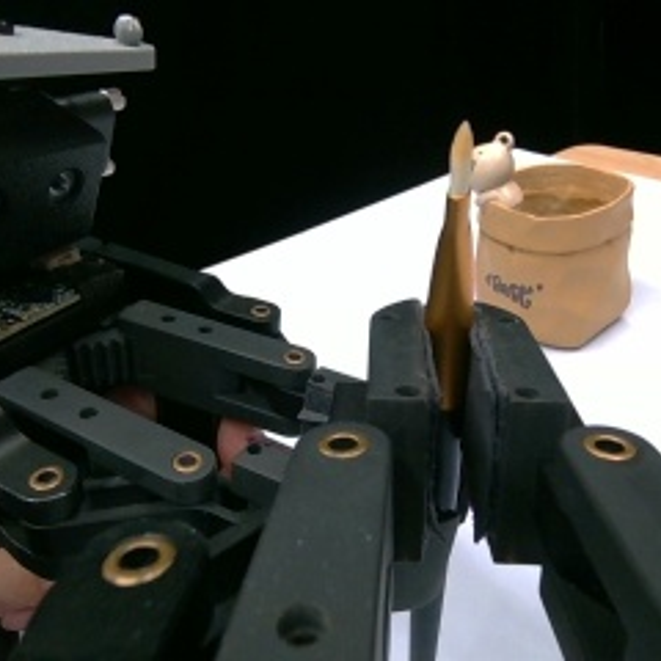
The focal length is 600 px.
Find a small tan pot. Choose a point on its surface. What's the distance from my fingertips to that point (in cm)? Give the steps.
Where the fingertips would meet: at (436, 365), depth ≈ 11.2 cm
Small tan pot: at (557, 254), depth ≈ 28.6 cm
Ahead = object depth − fingertip depth = 28.6 − 11.2 = 17.4 cm
Right of the fingertips ≈ 7.2 cm
Down from the fingertips ≈ -4.3 cm
Distance = √(ahead² + right² + down²) = √(17.4² + 7.2² + (-4.3)²) = 19.3 cm
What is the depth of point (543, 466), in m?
0.075
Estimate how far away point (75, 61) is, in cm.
11.4
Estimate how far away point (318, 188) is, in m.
0.970
